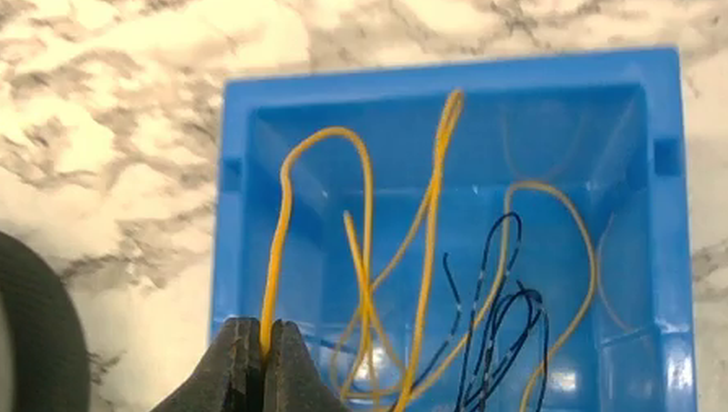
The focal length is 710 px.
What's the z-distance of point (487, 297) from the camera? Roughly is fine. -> The camera is 0.33 m from point (487, 297).
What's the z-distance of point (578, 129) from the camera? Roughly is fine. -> The camera is 0.27 m from point (578, 129).
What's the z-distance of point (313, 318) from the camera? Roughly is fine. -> The camera is 0.33 m from point (313, 318).
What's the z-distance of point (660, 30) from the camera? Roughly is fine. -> The camera is 0.35 m from point (660, 30).
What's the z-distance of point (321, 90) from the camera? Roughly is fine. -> The camera is 0.25 m from point (321, 90).
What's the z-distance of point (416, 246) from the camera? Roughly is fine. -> The camera is 0.34 m from point (416, 246).
